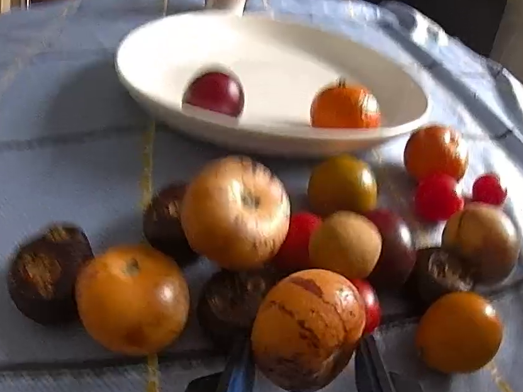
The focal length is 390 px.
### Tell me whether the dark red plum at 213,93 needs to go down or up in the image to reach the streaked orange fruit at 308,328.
Down.

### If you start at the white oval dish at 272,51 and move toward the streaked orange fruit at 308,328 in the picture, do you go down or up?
Down.

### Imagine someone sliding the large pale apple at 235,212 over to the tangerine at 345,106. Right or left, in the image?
Right.

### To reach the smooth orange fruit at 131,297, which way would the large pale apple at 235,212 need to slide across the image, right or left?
Left.

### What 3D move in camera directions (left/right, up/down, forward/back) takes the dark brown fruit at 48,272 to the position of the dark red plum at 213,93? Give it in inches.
Right by 2.0 inches; up by 4.1 inches; forward by 3.2 inches.

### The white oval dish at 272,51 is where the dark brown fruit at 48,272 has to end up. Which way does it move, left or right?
Right.

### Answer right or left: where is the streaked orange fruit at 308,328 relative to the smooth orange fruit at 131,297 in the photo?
Right.

